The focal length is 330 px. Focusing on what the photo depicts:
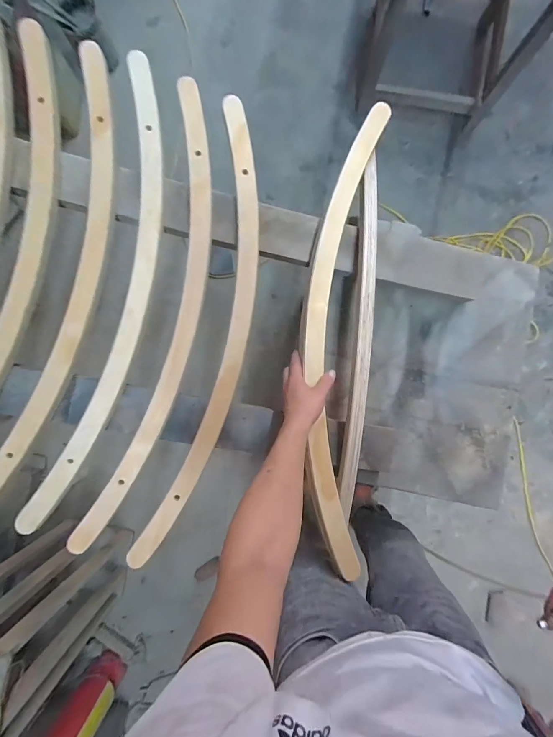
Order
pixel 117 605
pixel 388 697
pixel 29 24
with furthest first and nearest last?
pixel 117 605, pixel 29 24, pixel 388 697

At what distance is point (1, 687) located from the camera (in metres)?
0.711

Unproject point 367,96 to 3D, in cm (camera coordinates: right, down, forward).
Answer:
(34.7, -104.3, 126.3)

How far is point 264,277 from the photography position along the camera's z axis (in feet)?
4.130

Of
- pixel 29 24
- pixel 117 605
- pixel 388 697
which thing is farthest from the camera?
pixel 117 605

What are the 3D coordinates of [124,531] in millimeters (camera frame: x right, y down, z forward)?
(-583, 623, 1261)

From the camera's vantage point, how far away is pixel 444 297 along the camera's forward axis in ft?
2.354

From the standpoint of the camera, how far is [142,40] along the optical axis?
4.208 ft

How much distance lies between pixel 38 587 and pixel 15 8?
182.3 cm

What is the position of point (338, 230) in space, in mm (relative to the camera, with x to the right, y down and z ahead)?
(113, -251, 600)

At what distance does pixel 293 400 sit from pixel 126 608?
1.282 metres

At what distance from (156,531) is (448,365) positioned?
26.92 inches

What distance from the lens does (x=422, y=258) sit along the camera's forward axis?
68.7cm

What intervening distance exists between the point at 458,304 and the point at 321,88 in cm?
117.1

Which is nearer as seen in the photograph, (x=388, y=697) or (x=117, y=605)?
(x=388, y=697)

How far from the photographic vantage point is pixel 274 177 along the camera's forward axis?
4.417 ft

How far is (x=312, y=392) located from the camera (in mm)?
575

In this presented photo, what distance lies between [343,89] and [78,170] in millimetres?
1224

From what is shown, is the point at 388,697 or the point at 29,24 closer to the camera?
the point at 388,697

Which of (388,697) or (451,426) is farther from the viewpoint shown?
(451,426)

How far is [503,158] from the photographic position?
1.355 metres

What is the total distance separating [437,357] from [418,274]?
0.614ft

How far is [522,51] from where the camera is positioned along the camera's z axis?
105.2 centimetres
